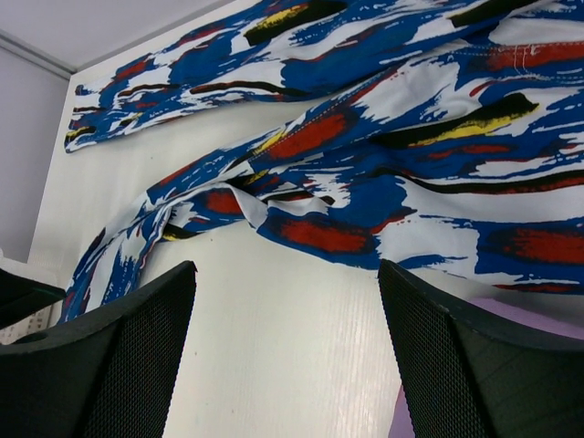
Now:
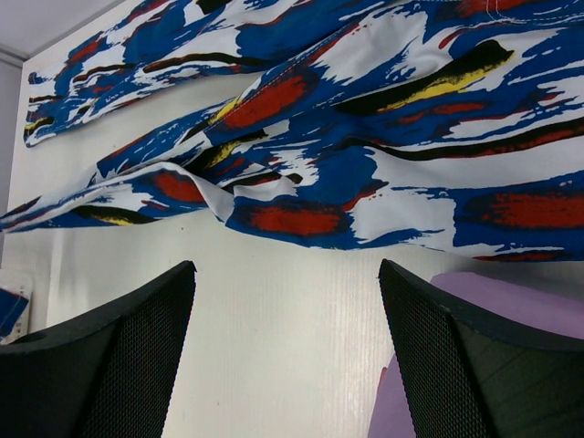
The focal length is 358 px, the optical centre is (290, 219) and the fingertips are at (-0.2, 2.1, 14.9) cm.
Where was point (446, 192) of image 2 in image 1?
[471, 224]
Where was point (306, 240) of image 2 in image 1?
[331, 256]
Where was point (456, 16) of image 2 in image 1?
[486, 69]
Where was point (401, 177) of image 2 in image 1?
[428, 206]
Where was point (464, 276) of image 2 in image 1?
[484, 301]
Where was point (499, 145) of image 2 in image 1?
[522, 186]
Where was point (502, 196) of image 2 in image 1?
[522, 231]
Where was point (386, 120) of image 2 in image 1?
[417, 155]
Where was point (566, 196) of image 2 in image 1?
[581, 236]
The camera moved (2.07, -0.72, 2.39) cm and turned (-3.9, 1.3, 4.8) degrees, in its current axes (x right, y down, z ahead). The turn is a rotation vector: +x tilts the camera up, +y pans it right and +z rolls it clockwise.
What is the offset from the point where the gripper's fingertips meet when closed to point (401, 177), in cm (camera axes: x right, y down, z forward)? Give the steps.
Same point in image 1: (428, 206)
Lens distortion: small, but the shift is too small to rely on once the turn is undone
Estimated depth ≈ 24.7 cm
Right of the camera = (x - centre x) * depth / focal length = (401 - 290) * 24.7 / 358 = 7.7 cm
Down from the camera = (y - centre y) * depth / focal length = (177 - 219) * 24.7 / 358 = -2.9 cm
Offset = (right, down, depth) - fingertips = (7.7, -2.9, 24.7) - (-0.2, 2.1, 14.9) = (7.9, -5.0, 9.8) cm
Between the fingers? no
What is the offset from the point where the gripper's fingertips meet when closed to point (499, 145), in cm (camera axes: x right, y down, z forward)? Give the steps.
Same point in image 1: (522, 186)
Lens distortion: small
Corrected for the turn = (522, 186) rotated by (3.9, -1.3, -4.8) degrees = (508, 143)
Shift in x = 508 - 499 = 9 px, too small to triangulate
Estimated depth ≈ 22.8 cm
Right of the camera ≈ 13.5 cm
Down from the camera ≈ -4.8 cm
Offset = (right, down, depth) - fingertips = (13.5, -4.8, 22.8) - (-0.2, 2.1, 14.9) = (13.7, -6.9, 7.9) cm
Between the fingers? no
